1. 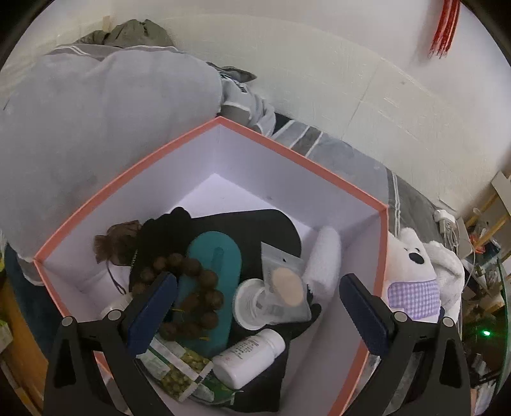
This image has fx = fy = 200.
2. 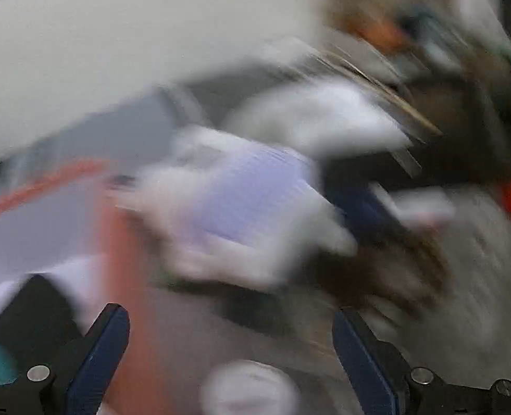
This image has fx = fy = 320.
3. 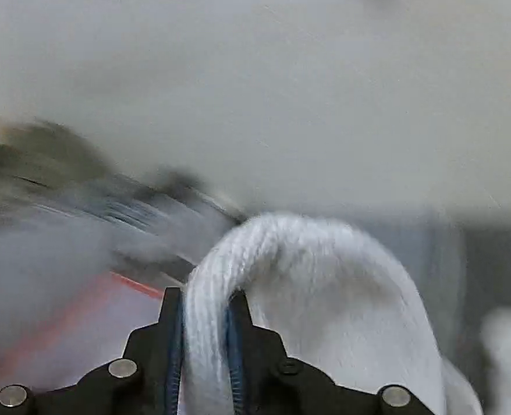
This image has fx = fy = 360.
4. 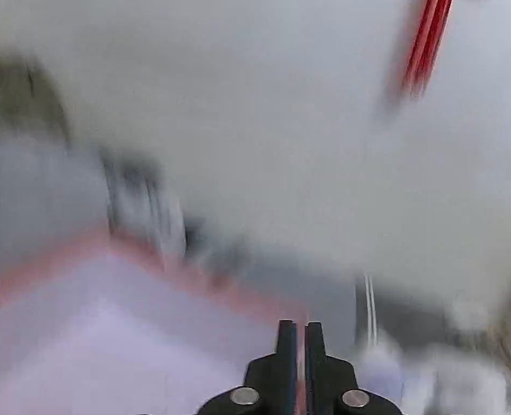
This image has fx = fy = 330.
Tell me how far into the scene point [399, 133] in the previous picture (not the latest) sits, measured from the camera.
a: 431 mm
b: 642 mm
b
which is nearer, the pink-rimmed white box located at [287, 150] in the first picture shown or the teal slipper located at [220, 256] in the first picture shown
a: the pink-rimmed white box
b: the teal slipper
b
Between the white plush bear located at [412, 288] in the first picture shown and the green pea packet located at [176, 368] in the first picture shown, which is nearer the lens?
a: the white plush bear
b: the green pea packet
b
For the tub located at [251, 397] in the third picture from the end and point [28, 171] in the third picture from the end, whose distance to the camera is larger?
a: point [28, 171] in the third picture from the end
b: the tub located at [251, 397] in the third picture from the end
a
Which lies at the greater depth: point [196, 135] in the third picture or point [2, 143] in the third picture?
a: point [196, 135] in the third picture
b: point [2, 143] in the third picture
b
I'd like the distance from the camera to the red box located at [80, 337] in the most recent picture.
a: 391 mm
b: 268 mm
a
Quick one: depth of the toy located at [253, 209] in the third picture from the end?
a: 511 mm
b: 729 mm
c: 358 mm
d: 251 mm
d
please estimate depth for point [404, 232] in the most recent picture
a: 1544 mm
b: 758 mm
b
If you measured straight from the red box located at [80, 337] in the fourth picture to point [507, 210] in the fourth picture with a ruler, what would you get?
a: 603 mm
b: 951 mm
b
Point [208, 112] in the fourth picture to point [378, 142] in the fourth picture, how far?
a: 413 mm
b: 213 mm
a
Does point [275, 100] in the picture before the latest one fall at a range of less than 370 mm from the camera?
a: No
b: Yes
a
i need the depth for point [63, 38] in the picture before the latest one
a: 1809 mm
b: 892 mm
b
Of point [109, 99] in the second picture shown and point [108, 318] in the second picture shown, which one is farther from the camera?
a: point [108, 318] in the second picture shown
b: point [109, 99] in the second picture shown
b
